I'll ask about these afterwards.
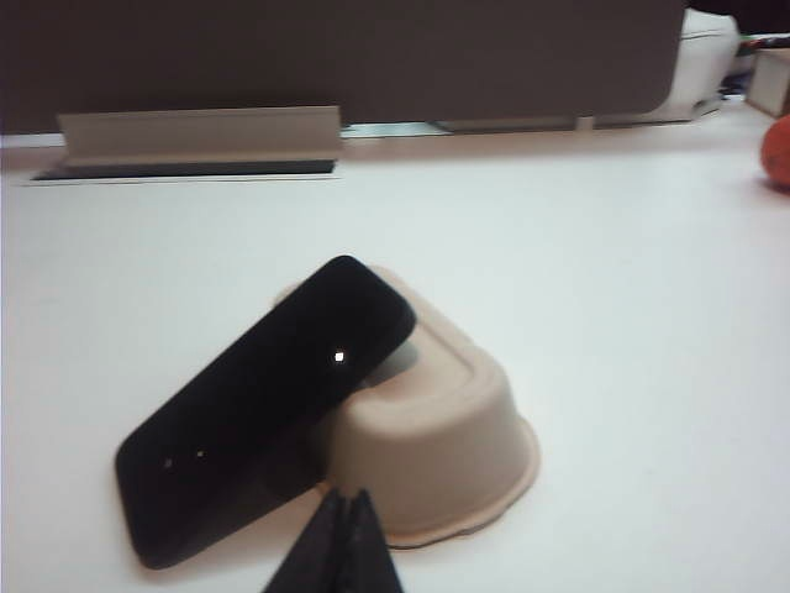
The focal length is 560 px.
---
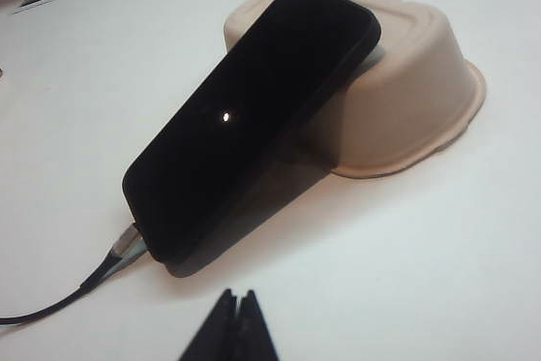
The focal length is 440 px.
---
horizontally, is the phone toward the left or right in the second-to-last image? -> Left
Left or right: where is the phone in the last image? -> Left
